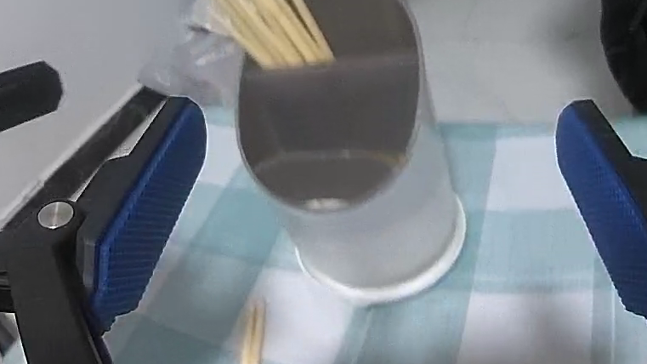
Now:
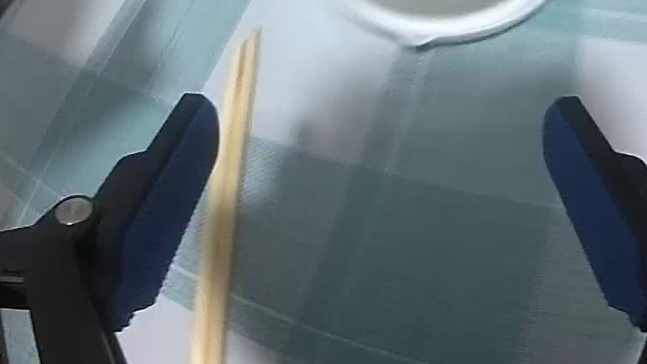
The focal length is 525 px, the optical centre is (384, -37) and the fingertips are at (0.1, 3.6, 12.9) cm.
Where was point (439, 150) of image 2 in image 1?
out of view
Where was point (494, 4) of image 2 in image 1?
[413, 278]
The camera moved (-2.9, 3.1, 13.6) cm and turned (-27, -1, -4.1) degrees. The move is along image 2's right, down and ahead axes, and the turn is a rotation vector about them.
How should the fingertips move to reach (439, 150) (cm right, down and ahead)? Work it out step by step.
Match in image 1: out of view, so can't triangulate
Depth ≈ 17.6 cm
Right of the camera ≈ 1.9 cm
Down from the camera ≈ 6.6 cm
Offset = (right, down, depth) - fingertips = (1.9, 6.6, 17.6) - (0.1, 3.6, 12.9) = (1.8, 3.0, 4.7) cm
Between the fingers? no
